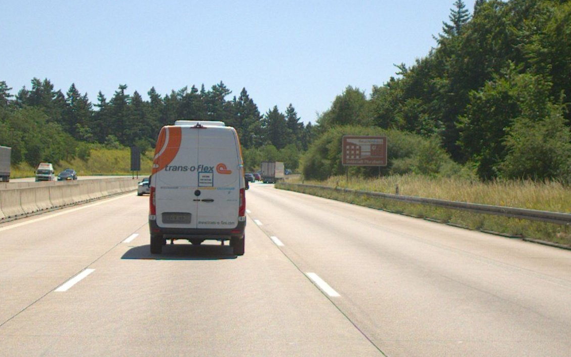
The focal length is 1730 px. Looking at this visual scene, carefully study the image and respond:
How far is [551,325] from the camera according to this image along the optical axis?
19.2m

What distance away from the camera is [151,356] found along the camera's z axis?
15101mm

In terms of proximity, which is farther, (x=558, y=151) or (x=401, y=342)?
(x=558, y=151)

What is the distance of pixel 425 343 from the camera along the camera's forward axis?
17.0 m

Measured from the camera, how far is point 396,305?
21988 mm

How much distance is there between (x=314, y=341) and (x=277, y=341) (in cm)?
36

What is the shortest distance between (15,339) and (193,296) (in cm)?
655

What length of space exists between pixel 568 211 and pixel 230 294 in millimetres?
30432

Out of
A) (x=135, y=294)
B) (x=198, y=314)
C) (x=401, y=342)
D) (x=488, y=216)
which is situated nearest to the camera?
(x=401, y=342)

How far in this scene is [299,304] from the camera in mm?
21952

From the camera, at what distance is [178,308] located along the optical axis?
20.6 m

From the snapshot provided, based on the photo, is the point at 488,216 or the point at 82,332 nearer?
the point at 82,332

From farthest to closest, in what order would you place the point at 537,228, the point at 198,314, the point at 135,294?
the point at 537,228 > the point at 135,294 > the point at 198,314

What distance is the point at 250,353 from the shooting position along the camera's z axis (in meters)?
15.6

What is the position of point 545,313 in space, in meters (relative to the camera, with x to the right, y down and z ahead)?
(3.14, 1.62, 21.07)

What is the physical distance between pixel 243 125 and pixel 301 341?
54.6ft

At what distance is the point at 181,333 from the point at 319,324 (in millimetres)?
2010

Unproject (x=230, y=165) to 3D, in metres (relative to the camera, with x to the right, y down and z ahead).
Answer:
(-1.05, -0.24, 33.20)

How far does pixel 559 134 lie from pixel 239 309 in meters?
56.5

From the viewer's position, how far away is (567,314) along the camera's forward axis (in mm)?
20971

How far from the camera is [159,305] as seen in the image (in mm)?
21068

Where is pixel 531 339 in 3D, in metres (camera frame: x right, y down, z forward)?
(2.49, 1.62, 17.66)
